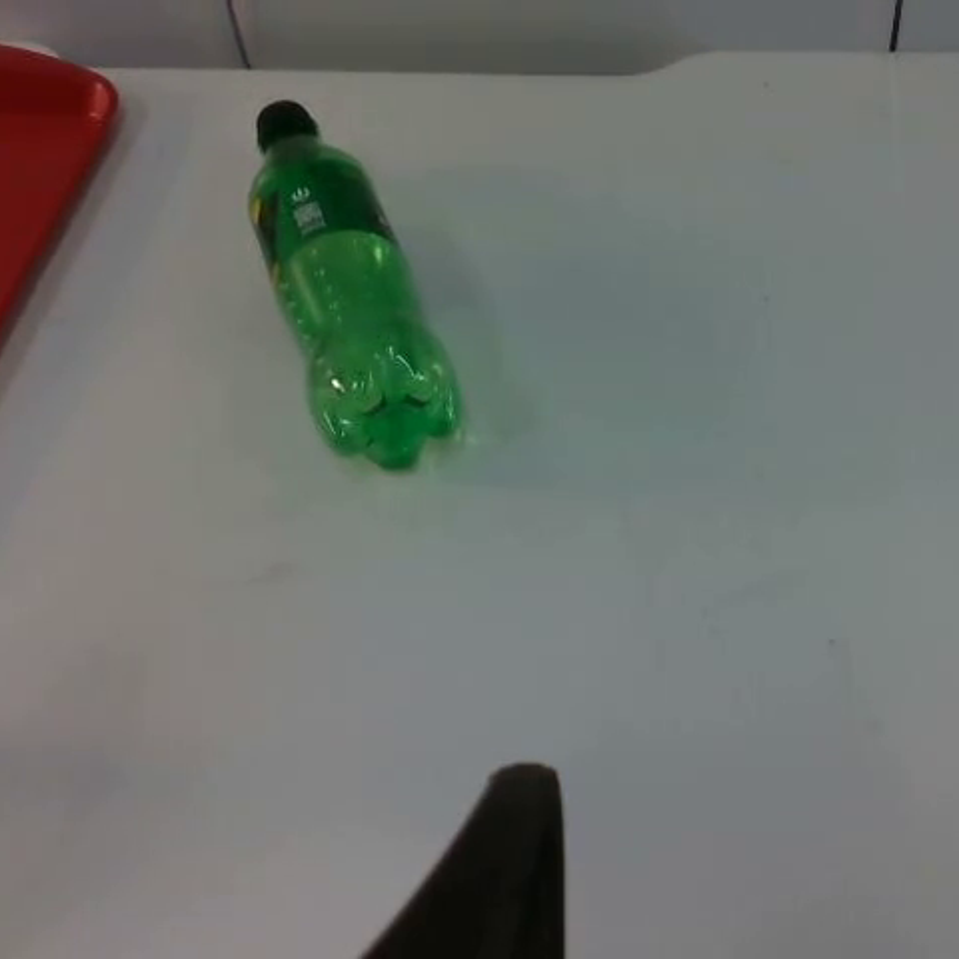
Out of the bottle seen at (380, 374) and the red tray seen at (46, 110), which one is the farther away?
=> The red tray
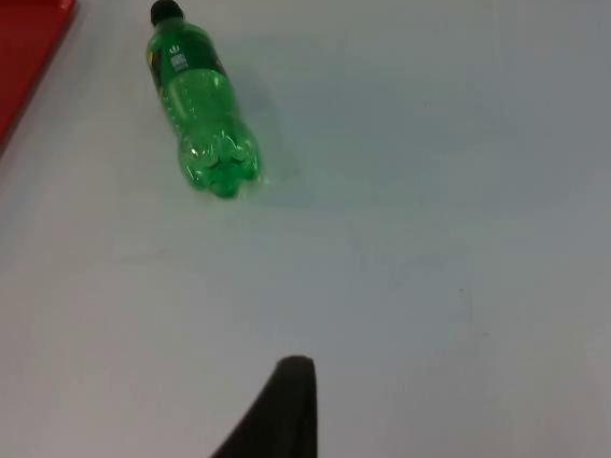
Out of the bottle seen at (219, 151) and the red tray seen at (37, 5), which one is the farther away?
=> The red tray
